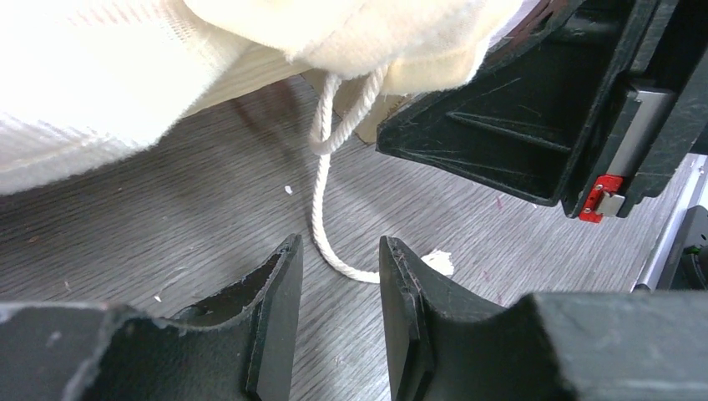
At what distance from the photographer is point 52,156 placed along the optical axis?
0.062 m

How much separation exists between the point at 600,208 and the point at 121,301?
18.6cm

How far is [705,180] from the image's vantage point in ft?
1.376

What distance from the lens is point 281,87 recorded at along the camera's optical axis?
0.766 ft

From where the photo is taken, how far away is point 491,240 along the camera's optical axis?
0.242m

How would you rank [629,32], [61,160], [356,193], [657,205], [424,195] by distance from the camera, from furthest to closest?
[657,205] → [424,195] → [356,193] → [629,32] → [61,160]

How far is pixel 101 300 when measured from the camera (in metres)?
0.141

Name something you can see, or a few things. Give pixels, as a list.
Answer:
- white cord (320, 209)
- cream frill (417, 42)

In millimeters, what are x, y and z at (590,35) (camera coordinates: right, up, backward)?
(77, 54, -116)

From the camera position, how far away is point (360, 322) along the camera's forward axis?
0.586 ft

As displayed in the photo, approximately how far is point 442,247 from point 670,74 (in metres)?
0.138

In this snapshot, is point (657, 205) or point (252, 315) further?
point (657, 205)

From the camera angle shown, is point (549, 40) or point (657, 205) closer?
point (549, 40)

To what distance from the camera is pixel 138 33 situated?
60 millimetres

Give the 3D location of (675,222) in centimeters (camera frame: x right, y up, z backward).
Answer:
(31.3, -2.1, -34.7)

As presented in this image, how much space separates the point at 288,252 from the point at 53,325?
9.0 cm

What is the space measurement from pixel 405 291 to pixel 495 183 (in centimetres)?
8.5

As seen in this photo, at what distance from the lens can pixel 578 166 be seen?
0.434 feet
